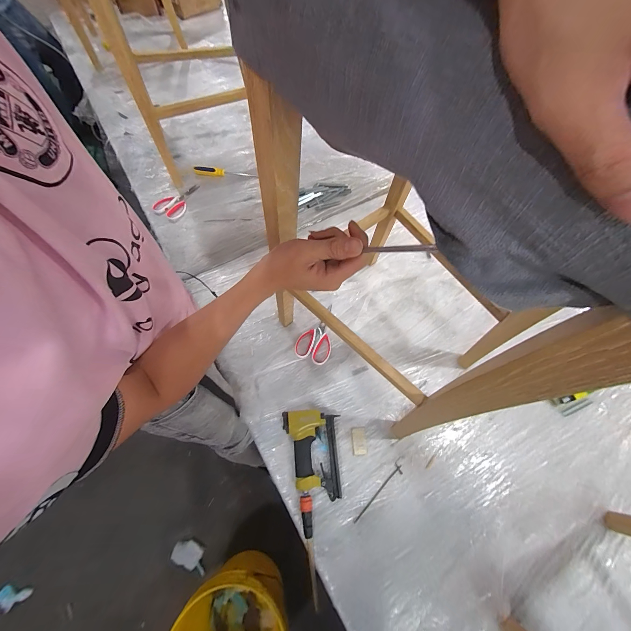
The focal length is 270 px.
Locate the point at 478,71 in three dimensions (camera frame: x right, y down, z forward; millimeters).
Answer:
(81, -121, 133)

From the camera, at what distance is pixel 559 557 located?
0.594 metres

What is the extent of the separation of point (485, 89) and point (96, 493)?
1.630 meters

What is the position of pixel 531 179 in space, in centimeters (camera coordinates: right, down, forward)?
(11.3, -7.1, 14.1)

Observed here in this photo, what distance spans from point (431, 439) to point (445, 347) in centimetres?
26.0

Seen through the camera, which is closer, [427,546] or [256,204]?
[427,546]

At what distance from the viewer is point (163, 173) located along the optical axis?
1.027 meters

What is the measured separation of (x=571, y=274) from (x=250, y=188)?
102.3 cm

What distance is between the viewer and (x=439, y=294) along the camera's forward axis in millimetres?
868

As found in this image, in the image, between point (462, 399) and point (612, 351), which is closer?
point (612, 351)

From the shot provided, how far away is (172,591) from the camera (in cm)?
104.6

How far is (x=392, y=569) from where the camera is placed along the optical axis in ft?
1.867

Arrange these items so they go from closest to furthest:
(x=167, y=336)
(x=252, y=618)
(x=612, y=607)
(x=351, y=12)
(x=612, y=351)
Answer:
1. (x=351, y=12)
2. (x=612, y=351)
3. (x=167, y=336)
4. (x=612, y=607)
5. (x=252, y=618)

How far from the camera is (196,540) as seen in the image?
102.6 centimetres

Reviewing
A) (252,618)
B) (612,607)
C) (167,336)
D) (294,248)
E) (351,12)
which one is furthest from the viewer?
(252,618)

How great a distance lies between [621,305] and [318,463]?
62.4cm

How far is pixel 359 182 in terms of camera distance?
1.043 metres

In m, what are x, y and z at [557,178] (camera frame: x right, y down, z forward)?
(0.121, -0.069, 0.134)

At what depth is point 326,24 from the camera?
0.537 ft

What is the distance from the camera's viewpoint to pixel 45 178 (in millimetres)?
183

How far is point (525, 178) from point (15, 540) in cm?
176.9

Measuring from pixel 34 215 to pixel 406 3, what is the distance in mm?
243

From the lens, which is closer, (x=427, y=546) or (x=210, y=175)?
(x=427, y=546)
